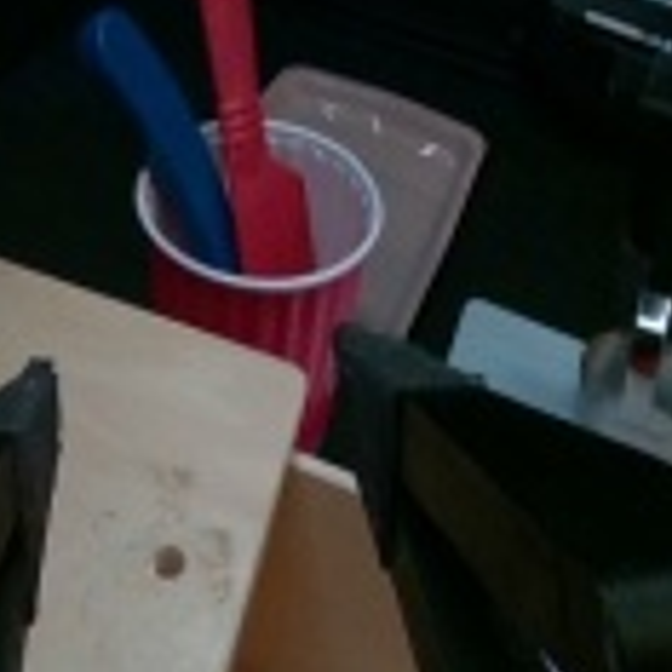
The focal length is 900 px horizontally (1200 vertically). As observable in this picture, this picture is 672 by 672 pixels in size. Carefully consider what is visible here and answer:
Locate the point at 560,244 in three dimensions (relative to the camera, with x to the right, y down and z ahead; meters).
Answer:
(0.130, -0.042, 0.557)

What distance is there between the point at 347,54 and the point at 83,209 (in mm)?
249

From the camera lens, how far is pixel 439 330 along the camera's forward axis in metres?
0.496

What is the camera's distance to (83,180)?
529 mm

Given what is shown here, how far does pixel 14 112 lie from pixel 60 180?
71 millimetres

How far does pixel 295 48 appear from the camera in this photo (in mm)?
678

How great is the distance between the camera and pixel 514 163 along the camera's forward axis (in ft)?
1.991

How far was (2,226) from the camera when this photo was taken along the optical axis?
493 millimetres

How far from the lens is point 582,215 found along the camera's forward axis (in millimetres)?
578

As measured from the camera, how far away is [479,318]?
1.655 ft

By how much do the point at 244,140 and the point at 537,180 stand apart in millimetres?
281

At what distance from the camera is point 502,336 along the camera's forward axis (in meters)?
0.498

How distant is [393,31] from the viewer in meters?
0.705

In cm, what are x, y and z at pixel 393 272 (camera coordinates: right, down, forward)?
(3.1, -2.7, 52.0)

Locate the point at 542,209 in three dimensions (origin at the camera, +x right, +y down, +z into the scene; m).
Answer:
(0.125, -0.059, 0.578)
